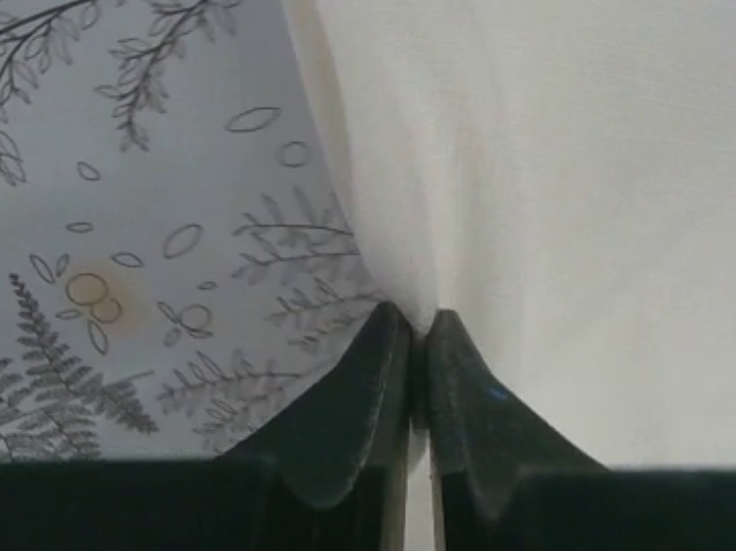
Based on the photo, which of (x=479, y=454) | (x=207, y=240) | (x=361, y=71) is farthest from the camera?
(x=207, y=240)

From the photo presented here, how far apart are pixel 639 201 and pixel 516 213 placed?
0.029 metres

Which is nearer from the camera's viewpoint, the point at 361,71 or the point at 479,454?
the point at 479,454

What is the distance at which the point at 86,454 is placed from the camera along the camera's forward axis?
0.201m

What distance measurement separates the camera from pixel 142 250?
179 millimetres

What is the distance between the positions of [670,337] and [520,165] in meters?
0.059

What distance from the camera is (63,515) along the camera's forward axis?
3.4cm

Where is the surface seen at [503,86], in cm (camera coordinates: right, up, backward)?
(2.9, 4.0, -16.3)

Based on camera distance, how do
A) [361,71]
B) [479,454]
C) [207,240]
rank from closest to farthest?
[479,454], [361,71], [207,240]

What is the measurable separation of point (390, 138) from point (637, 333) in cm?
7.8

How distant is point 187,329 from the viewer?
0.187m

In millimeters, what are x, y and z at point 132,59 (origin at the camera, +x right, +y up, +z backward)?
(-47, 44, -162)

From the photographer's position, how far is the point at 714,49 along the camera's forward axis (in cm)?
16.2

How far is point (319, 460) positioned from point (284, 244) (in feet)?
0.343

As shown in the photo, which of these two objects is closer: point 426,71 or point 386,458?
point 386,458

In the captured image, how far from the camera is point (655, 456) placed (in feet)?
0.661

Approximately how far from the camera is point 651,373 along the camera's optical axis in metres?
0.192

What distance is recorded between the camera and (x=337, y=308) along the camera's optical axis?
0.187 metres

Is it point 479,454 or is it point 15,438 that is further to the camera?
point 15,438

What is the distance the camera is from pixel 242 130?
0.169m

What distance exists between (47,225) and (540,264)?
109 millimetres

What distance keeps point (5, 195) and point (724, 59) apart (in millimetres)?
157

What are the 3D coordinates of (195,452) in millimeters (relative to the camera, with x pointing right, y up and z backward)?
(-42, -43, -201)
